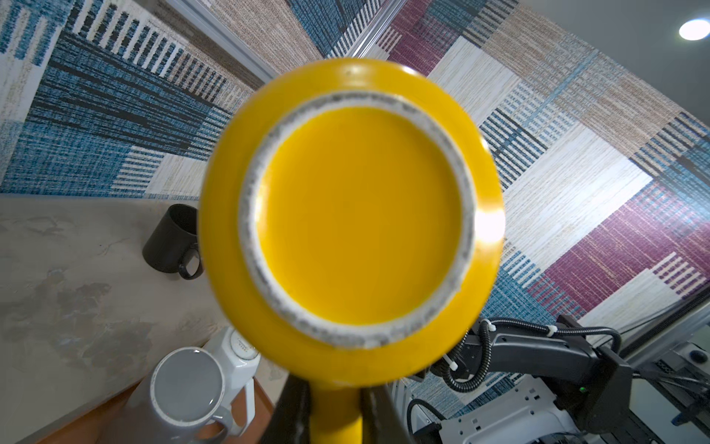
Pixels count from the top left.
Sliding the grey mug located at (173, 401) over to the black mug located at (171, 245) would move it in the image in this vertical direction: up.
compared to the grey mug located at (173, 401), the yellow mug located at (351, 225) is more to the right in this shot.
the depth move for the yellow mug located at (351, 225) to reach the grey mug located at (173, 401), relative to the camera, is farther
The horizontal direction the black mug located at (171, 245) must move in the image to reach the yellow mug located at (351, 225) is right.
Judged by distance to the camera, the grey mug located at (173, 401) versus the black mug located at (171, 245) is closer.
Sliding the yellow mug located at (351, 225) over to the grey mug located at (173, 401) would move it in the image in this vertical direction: down.
